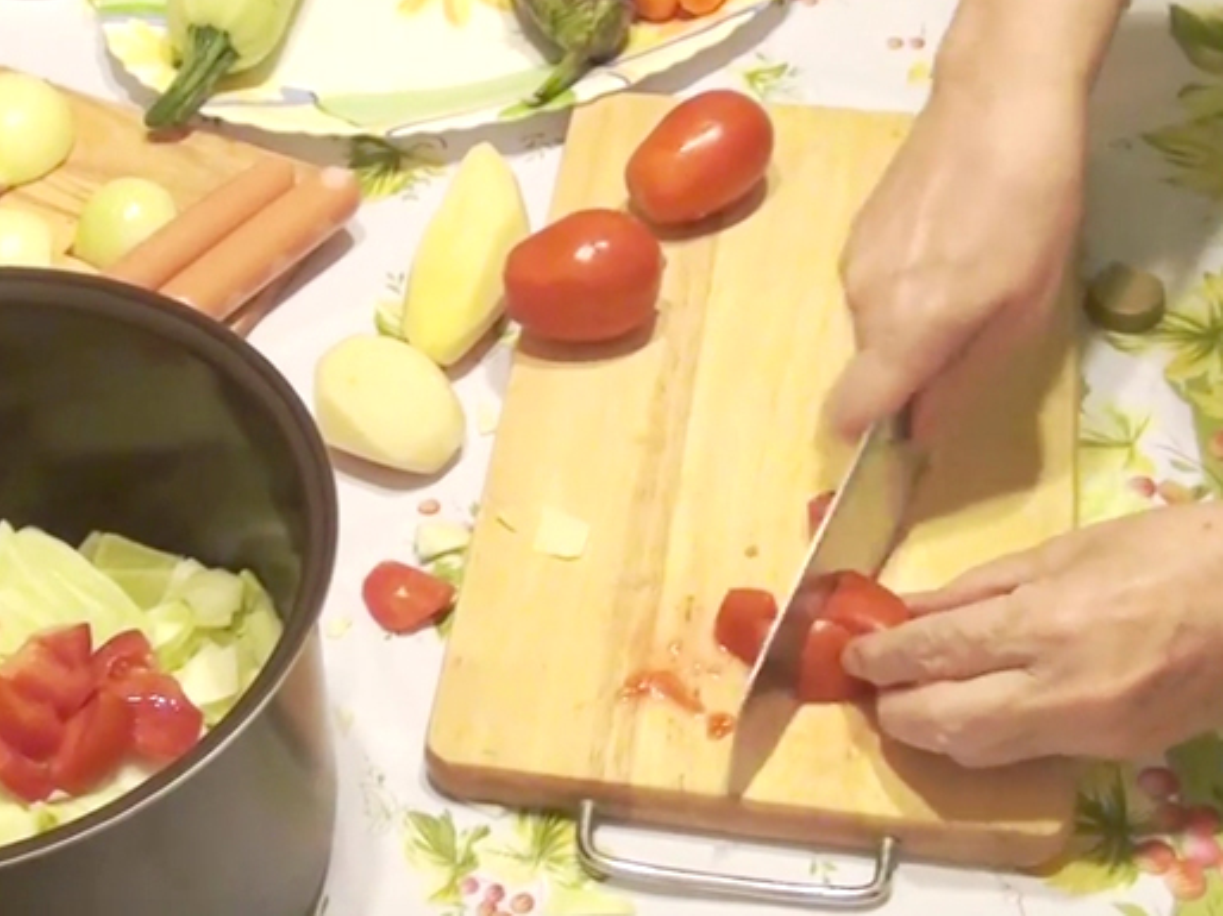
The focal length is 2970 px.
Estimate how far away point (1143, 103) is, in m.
1.168
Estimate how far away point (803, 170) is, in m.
1.124
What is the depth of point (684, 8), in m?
1.208
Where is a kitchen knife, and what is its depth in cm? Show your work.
Position in the image: (829, 553)
Opposite edges: (734, 795), (910, 415)
Size in pixels = sqrt((910 - 734)^2 + (795 - 415)^2) = 419 px
Physical size ≈ 13.5 cm
Depth = focal length * physical size / size in pixels = 2970 * 13.5 / 419 = 95.7 cm
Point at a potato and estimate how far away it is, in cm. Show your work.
Position in the image: (465, 258)
Opposite edges: (431, 358), (498, 153)
Size in pixels = sqrt((498 - 431)^2 + (358 - 153)^2) = 216 px
Physical size ≈ 7.8 cm
Depth = focal length * physical size / size in pixels = 2970 * 7.8 / 216 = 107.2 cm
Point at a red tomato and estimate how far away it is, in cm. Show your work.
Position in the image: (584, 277)
Opposite edges: (507, 298), (665, 258)
Size in pixels = sqrt((665 - 507)^2 + (298 - 258)^2) = 163 px
Physical size ≈ 5.7 cm
Depth = focal length * physical size / size in pixels = 2970 * 5.7 / 163 = 103.9 cm
